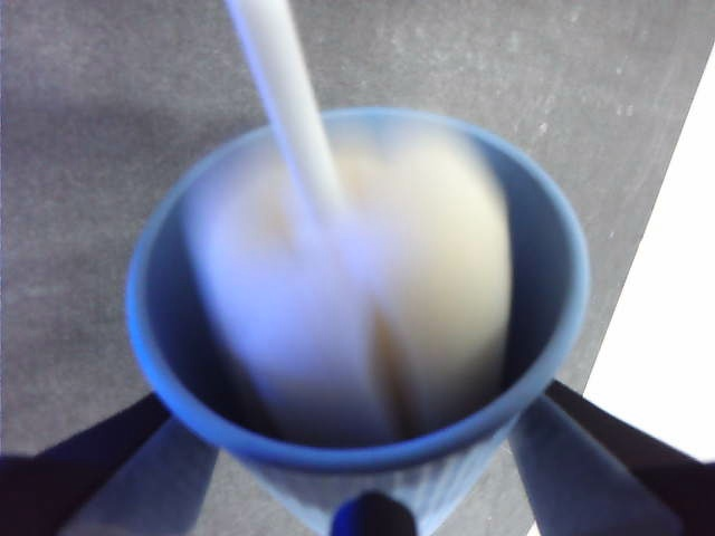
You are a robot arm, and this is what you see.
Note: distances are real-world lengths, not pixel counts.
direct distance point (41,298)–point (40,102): 63 mm
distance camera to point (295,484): 65 mm
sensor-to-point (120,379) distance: 198 mm
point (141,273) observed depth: 91 mm
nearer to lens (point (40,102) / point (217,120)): point (40,102)
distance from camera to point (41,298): 166 mm
